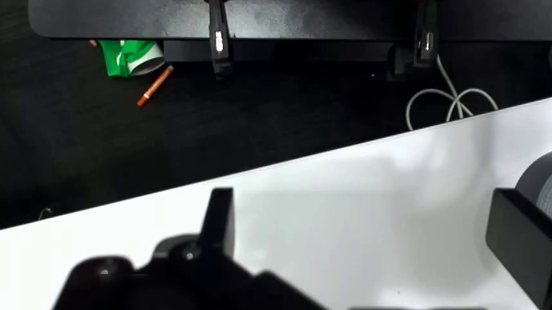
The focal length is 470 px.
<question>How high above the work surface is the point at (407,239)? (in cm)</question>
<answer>Measured up from the work surface, the point at (407,239) is at 0.0 centimeters.</answer>
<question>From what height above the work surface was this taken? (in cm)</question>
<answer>The lens's height over the work surface is 51.2 centimeters.</answer>
